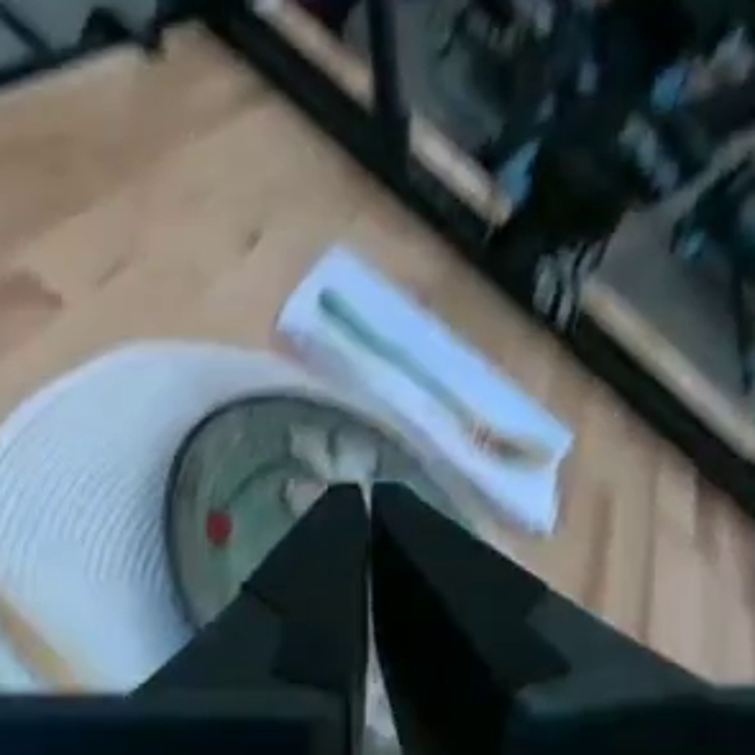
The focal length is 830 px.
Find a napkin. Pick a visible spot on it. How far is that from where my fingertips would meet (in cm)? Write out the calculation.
Where the fingertips would meet: pixel (360, 528), depth ≈ 10.9 cm
Napkin: pixel (518, 484), depth ≈ 59.0 cm
Forward = object depth - fingertip depth = 59.0 - 10.9 = 48.1 cm
Right of the fingertips ≈ 15.9 cm
Down from the fingertips ≈ 5.1 cm
Distance = √(forward² + right² + down²) = √(48.1² + 15.9² + 5.1²) = 50.9 cm
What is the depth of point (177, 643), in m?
0.38
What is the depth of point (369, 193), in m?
0.73
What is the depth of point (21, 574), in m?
0.35
